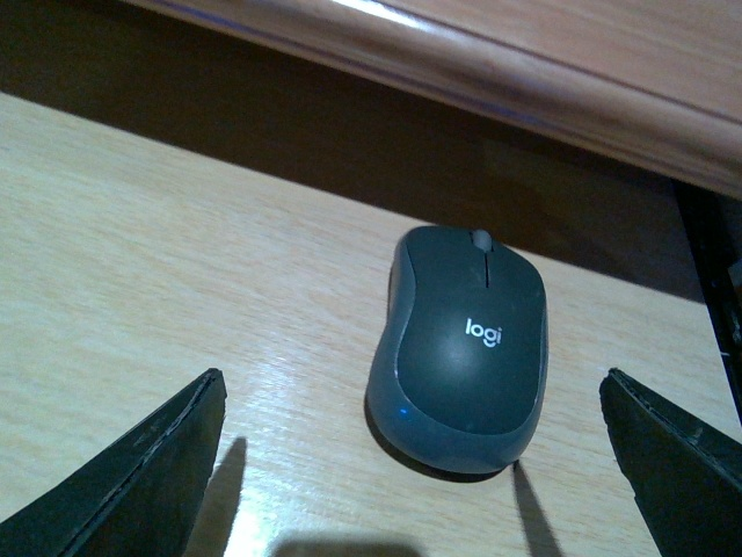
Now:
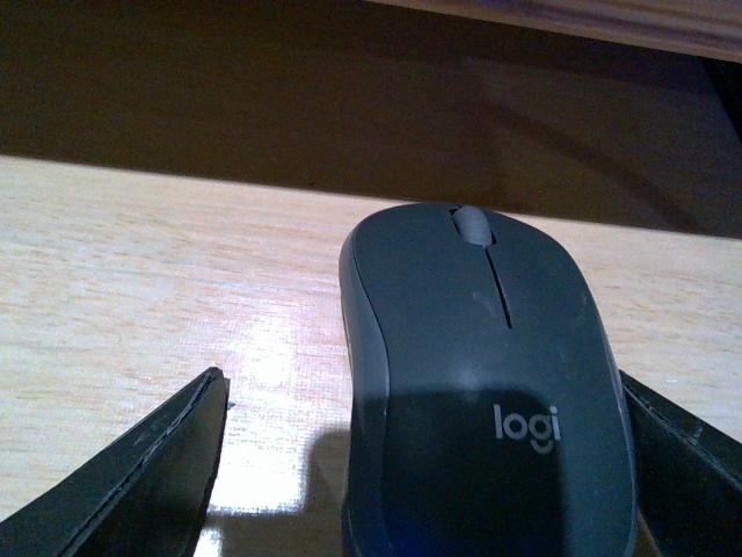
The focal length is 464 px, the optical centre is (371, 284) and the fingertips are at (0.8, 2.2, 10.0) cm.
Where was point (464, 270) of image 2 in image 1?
[468, 258]
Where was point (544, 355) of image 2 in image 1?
[502, 303]
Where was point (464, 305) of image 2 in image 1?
[464, 272]
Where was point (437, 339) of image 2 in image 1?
[445, 284]
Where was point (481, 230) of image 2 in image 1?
[486, 242]
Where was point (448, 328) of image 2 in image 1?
[453, 280]
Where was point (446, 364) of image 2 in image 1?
[447, 295]
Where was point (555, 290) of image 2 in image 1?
[521, 281]
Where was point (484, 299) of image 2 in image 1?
[476, 272]
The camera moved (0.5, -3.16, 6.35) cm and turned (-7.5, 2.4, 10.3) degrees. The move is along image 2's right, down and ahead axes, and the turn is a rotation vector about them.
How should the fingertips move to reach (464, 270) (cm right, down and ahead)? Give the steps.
Match in image 1: (468, 258)
Lens distortion: small
Without the rotation = (468, 258) rotated by (7.5, -2.4, -10.3) degrees = (438, 182)
Shift in y = 182 − 270 = -88 px
Pixels from centre = 182 − 284 = -102 px
Depth = (focal length × move down − pixels from centre × move ahead) / shift = (464 × (-3.16) − (-102) × 6.35) / (-88) = (-1466.24 − (-647.7)) / (-88) = -818.54 / (-88) = 9.3 cm
Right of the camera = (x − centre x) × depth / focal length = (464 − 371) × 9.3 / 464 = 1.9 cm
Down from the camera = (y − centre y) × depth / focal length = (270 − 284) × 9.3 / 464 = -0.3 cm
From the fingertips = (right, down, depth) − fingertips = (1.9, -0.3, 9.3) − (0.8, 2.2, 10.0) = (1.1, -2.5, -0.7) cm
Between the fingers? no
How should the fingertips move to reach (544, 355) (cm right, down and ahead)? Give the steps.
Match in image 1: (502, 303)
Lens distortion: small
Without the rotation = (502, 303) rotated by (7.5, -2.4, -10.3) degrees = (478, 221)
Shift in y = 221 − 355 = -134 px
Pixels from centre = 221 − 284 = -63 px
Depth = (focal length × move down − pixels from centre × move ahead) / shift = (464 × (-3.16) − (-63) × 6.35) / (-134) = (-1466.24 − (-400.05)) / (-134) = -1066.19 / (-134) = 8.0 cm
Right of the camera = (x − centre x) × depth / focal length = (544 − 371) × 8.0 / 464 = 3.0 cm
Down from the camera = (y − centre y) × depth / focal length = (355 − 284) × 8.0 / 464 = 1.2 cm
From the fingertips = (right, down, depth) − fingertips = (3.0, 1.2, 8.0) − (0.8, 2.2, 10.0) = (2.2, -1.0, -2.0) cm
Between the fingers? no
